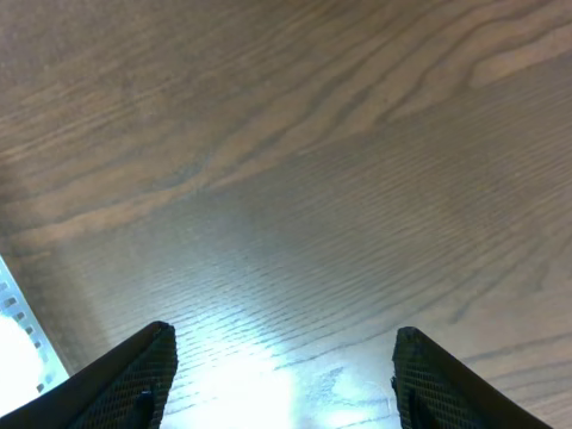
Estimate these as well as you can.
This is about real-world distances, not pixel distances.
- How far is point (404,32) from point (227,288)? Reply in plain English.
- The vector from point (404,32) to point (227,288) has a length of 9.7 inches.
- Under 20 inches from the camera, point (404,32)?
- yes
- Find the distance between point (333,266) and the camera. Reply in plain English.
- The z-distance from the camera to point (333,266) is 12.6 inches.
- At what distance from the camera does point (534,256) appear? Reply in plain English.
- The range from the camera to point (534,256) is 12.7 inches.
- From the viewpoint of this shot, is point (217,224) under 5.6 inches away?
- no
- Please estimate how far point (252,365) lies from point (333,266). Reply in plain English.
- Point (333,266) lies at a distance from point (252,365) of about 4.3 inches.
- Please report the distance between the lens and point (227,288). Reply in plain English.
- The camera is separated from point (227,288) by 12.6 inches.
